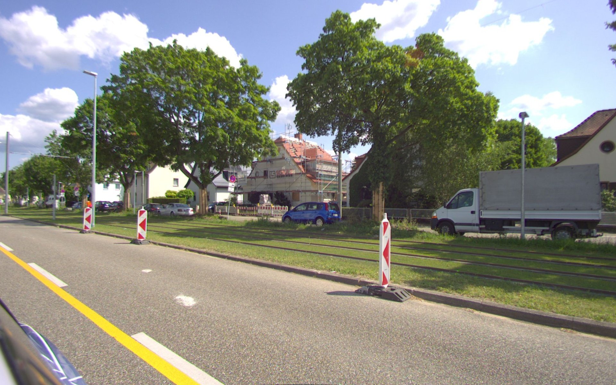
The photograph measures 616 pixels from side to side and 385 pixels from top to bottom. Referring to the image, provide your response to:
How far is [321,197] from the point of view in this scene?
38.7m

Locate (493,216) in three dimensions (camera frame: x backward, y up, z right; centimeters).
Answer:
(-1290, -96, 766)

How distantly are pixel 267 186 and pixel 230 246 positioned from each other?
3144 centimetres

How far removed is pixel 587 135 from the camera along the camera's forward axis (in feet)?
74.6

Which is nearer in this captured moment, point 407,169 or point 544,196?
point 544,196

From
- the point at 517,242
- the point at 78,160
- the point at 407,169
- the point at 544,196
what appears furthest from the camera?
the point at 78,160

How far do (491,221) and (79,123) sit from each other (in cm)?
3926

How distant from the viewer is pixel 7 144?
40183 mm

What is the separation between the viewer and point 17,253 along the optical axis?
8832 millimetres

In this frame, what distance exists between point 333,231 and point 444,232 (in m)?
5.24

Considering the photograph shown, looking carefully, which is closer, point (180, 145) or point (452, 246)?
point (452, 246)

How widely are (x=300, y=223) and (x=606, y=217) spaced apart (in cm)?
1378

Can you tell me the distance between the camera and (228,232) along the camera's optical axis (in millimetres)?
16246

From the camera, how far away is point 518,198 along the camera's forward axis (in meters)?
12.4

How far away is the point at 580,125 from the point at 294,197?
27237 millimetres

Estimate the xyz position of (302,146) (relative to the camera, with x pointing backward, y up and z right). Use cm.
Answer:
(-4439, 609, -6)

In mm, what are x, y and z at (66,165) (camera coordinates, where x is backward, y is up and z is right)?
(-50656, 4073, -37383)

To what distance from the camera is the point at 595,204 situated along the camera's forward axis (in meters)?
10.9

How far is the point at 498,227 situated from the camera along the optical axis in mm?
12777

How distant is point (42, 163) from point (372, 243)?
255 feet

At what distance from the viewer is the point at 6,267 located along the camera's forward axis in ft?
23.1

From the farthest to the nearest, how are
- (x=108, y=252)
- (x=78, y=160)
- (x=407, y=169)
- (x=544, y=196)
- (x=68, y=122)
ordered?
(x=78, y=160) > (x=68, y=122) > (x=407, y=169) > (x=544, y=196) > (x=108, y=252)

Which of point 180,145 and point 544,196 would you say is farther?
point 180,145
